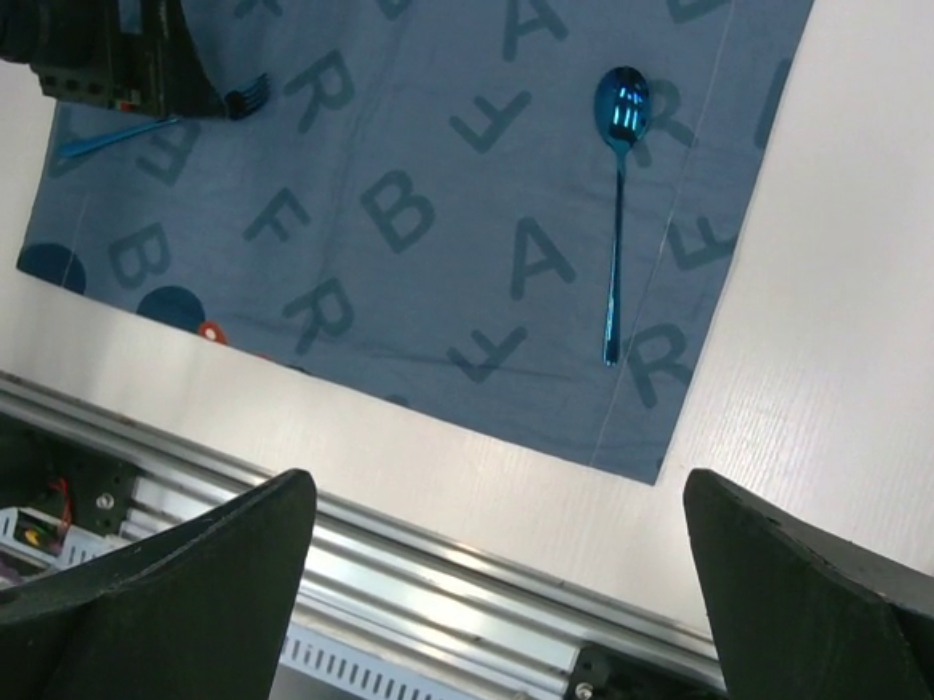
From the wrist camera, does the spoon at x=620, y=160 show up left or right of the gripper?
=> right
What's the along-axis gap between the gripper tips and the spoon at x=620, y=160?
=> 13.5 inches
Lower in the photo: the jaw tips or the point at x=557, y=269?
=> the jaw tips
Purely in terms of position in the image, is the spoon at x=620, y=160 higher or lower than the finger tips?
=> higher
